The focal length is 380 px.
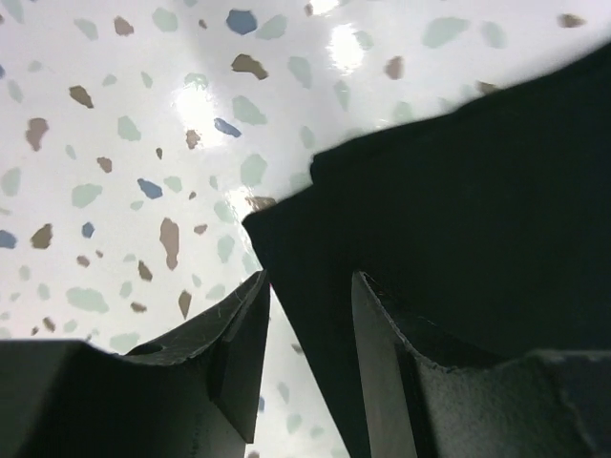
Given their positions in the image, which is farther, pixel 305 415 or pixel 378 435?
pixel 305 415

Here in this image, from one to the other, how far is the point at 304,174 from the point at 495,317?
0.131 m

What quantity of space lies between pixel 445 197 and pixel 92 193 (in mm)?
201

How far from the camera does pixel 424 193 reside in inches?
7.65

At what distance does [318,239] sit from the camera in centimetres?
20.7

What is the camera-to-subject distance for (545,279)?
19.8 cm

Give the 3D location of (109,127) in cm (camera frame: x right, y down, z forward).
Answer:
(-11.5, -6.1, 21.0)

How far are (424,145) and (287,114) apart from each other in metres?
0.073

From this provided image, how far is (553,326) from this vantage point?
20.3 cm

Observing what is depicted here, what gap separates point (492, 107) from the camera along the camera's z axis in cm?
18.6

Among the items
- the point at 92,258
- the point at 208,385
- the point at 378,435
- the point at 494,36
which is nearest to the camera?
the point at 208,385

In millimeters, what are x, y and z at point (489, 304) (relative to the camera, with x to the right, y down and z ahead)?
(96, 38, 204)

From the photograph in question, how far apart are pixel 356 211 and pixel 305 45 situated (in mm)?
89

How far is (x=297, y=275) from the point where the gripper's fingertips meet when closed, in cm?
6.4

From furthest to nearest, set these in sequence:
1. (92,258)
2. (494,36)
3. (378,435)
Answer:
(92,258) > (494,36) > (378,435)

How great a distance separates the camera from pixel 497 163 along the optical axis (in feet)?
0.612

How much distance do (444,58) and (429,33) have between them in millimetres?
14

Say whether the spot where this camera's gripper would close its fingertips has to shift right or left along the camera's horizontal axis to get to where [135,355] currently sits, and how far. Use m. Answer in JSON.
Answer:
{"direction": "left", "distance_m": 0.031}

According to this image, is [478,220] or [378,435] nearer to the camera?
[378,435]

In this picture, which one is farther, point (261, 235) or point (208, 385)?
point (261, 235)

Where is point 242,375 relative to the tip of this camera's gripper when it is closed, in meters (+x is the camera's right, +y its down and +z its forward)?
(-0.016, 0.017, -0.057)

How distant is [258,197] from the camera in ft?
0.698

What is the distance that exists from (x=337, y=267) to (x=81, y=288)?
16.3cm

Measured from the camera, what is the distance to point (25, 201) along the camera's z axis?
0.225 metres

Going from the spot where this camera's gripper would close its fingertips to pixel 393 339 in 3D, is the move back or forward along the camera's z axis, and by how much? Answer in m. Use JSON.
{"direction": "back", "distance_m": 0.069}

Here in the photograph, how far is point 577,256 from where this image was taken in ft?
0.634

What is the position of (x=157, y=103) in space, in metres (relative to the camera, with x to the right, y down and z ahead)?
(-0.086, -0.072, 0.205)
